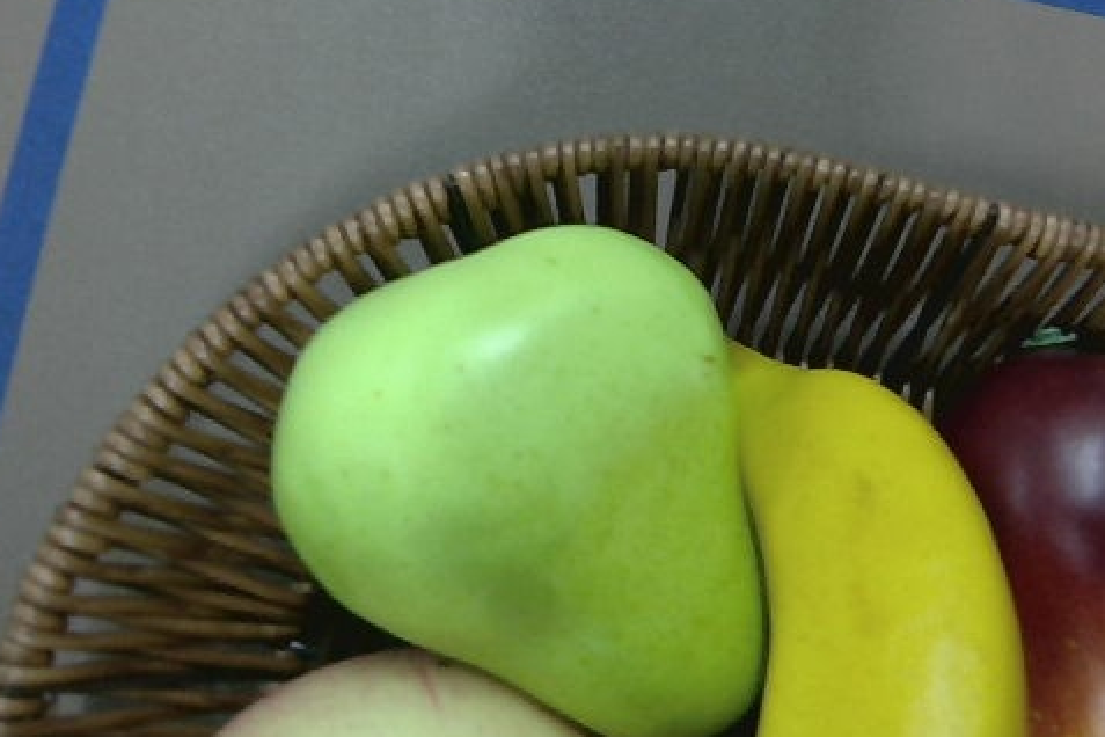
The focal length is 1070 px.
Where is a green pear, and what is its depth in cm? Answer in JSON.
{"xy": [506, 476], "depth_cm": 15.5}
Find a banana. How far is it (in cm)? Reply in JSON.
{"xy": [895, 691], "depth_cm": 13.4}
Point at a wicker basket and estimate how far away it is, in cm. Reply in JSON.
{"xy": [165, 608], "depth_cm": 18.9}
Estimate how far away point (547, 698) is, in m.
0.166
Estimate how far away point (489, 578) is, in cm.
15.7
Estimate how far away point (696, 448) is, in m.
0.165
